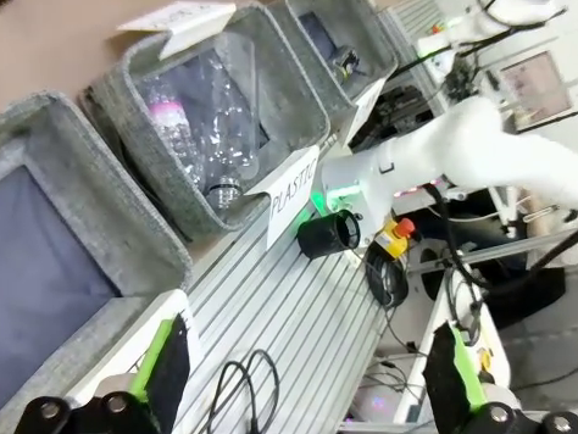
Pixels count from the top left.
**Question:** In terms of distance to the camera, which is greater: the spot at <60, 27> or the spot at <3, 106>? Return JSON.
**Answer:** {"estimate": "spot at <60, 27>"}

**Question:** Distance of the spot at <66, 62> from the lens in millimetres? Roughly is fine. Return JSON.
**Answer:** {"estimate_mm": 532}

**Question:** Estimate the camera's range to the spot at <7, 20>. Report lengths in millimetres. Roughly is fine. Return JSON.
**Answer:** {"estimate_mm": 465}

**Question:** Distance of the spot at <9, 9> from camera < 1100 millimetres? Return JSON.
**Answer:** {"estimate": true}

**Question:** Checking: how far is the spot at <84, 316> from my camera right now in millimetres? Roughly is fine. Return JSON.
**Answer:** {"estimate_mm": 444}

